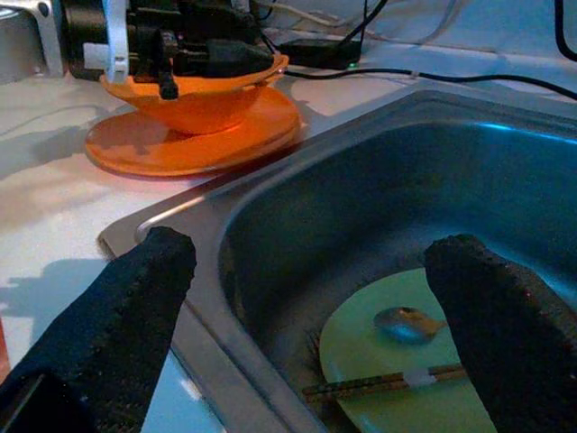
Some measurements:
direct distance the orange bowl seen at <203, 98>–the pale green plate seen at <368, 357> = 27.8 centimetres
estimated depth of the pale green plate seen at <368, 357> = 33.8 centimetres
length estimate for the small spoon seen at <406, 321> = 5.7 centimetres
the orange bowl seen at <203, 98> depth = 31.1 centimetres
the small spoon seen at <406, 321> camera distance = 35.4 centimetres
